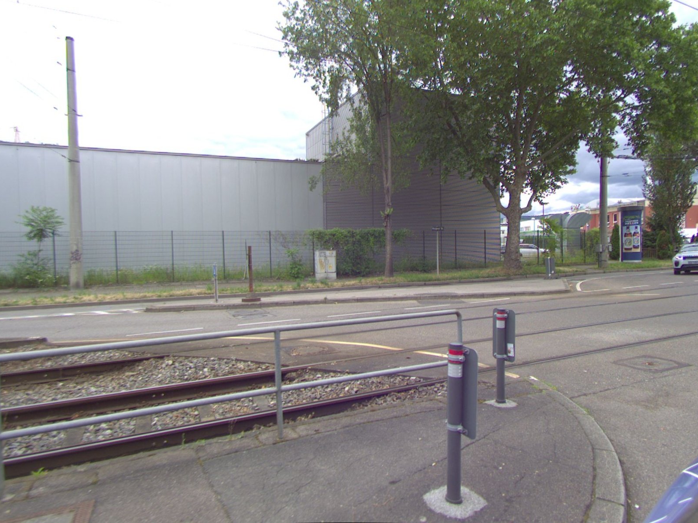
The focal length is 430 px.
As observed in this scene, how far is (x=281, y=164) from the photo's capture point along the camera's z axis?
27256mm

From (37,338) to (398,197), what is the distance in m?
24.5

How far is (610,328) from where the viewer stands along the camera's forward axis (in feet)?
26.5

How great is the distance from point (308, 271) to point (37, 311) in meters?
13.3

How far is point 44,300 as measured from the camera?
52.9 feet

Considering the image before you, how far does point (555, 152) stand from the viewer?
28.6 metres

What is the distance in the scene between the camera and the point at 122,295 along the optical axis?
671 inches

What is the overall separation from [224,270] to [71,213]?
731cm

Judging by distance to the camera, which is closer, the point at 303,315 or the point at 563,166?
the point at 303,315

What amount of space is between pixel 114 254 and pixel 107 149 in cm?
550

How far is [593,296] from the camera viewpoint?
492 inches

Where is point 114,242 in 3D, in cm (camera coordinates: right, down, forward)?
(-1282, -102, 2364)

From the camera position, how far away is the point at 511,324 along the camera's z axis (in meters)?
8.64

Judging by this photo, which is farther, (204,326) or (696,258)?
(696,258)

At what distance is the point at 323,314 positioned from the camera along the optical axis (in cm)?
1079

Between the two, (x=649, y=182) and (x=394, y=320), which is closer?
(x=394, y=320)

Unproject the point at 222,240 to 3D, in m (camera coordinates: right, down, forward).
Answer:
(-7.57, -1.23, 25.93)

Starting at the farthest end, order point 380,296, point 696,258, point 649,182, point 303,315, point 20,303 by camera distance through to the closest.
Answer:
1. point 649,182
2. point 696,258
3. point 20,303
4. point 380,296
5. point 303,315

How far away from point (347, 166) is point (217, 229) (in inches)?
346

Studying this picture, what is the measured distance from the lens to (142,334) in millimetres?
8593

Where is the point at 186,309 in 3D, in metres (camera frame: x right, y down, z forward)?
(-4.89, 1.39, 13.05)

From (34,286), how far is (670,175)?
40.2m

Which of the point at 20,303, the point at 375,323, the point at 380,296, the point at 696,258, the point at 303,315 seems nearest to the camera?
the point at 375,323
